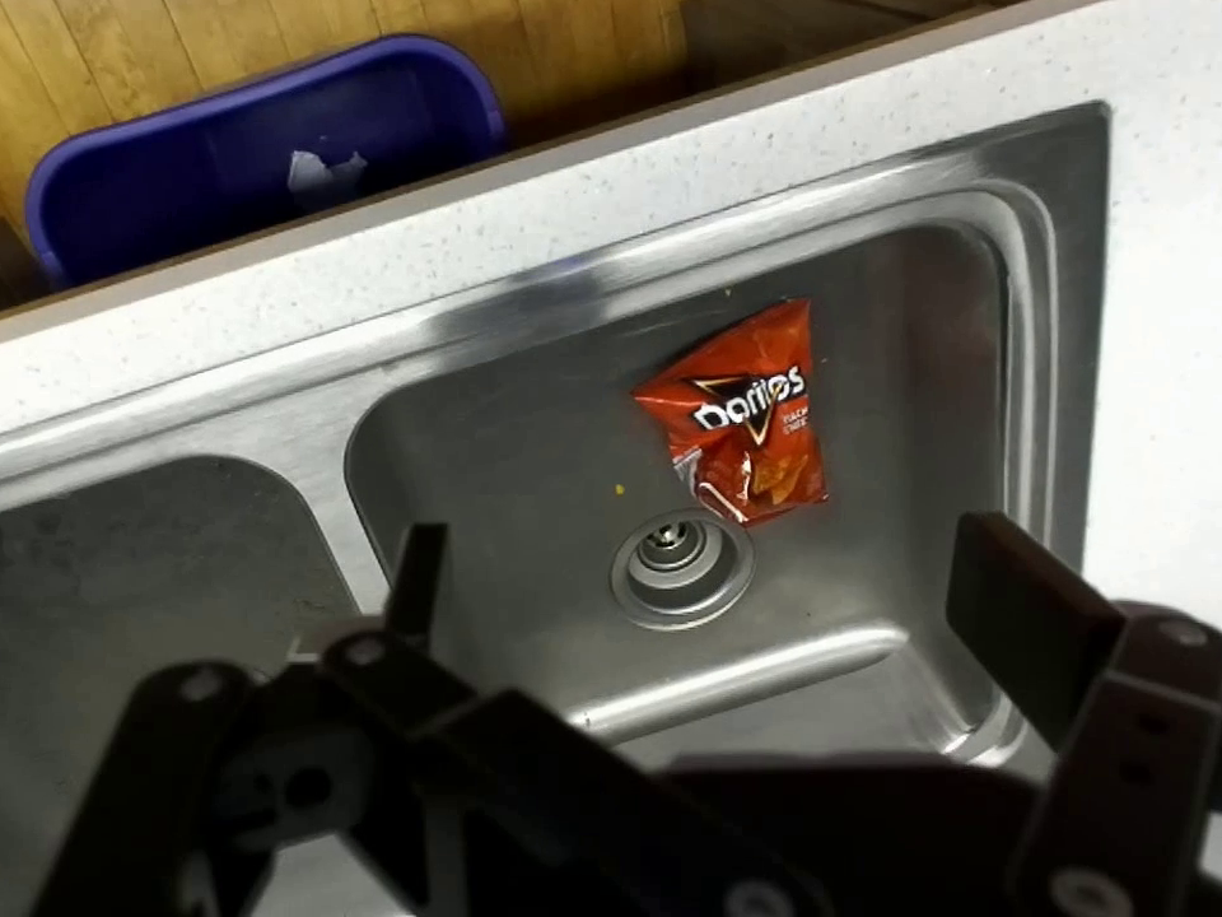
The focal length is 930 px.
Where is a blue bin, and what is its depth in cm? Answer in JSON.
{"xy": [214, 178], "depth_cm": 99.3}
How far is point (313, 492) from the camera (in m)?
0.481
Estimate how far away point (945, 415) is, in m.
0.582
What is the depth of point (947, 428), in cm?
58.4
